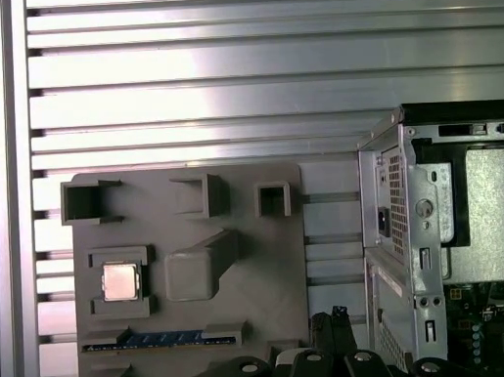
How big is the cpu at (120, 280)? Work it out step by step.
True size ≈ 3.4 cm
Opposite edges: (120, 263), (120, 300)
Apparent size = 300 − 263 = 37 px
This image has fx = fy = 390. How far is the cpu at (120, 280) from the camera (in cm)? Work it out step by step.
Distance from the camera = focal length × true size ÷ apparent size = 390 × 3.4 ÷ 37 = 35.8 cm
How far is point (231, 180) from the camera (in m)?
0.373
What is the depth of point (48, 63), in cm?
37.9
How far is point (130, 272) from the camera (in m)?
0.354
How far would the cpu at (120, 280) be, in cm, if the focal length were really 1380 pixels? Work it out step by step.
Distance from the camera = focal length × true size ÷ apparent size = 1380 × 3.4 ÷ 37 = 126.8 cm
